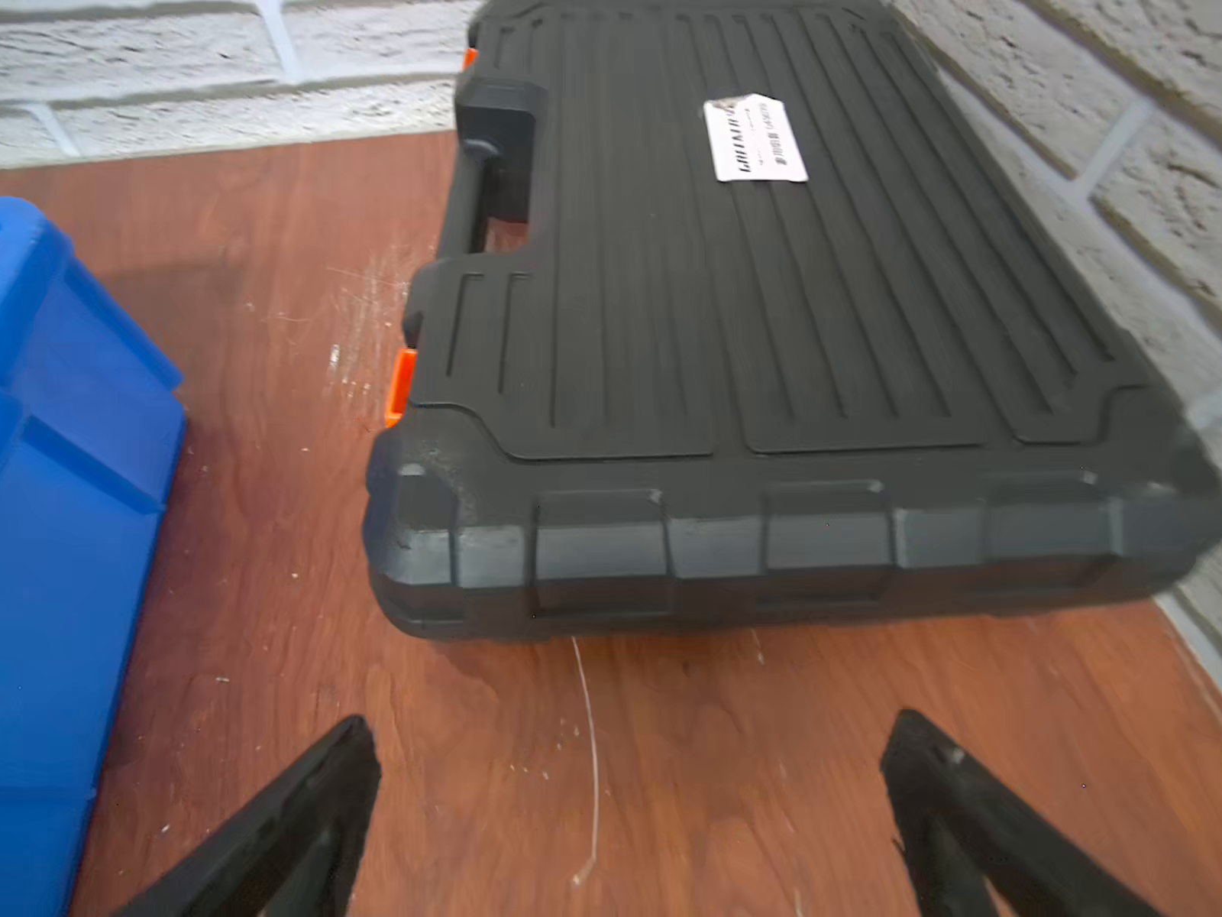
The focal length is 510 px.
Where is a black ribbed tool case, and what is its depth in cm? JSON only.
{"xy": [767, 403], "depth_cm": 16.6}
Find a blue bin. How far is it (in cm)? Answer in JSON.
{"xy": [55, 415], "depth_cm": 16.9}
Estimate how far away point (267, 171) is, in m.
0.354
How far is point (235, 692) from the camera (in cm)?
18.9
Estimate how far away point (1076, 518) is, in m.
0.151
